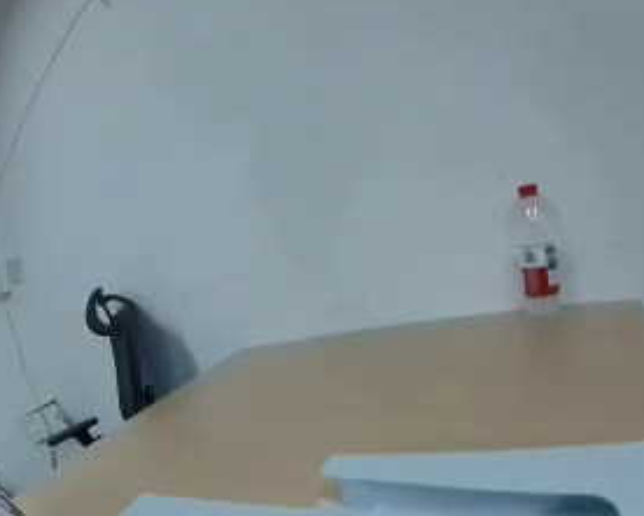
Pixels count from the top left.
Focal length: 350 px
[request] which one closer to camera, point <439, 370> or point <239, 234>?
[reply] Point <439, 370>.
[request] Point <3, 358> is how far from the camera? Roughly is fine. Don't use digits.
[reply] Sixty-six inches.
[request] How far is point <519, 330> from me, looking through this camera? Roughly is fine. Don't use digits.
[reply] Twenty-two inches.
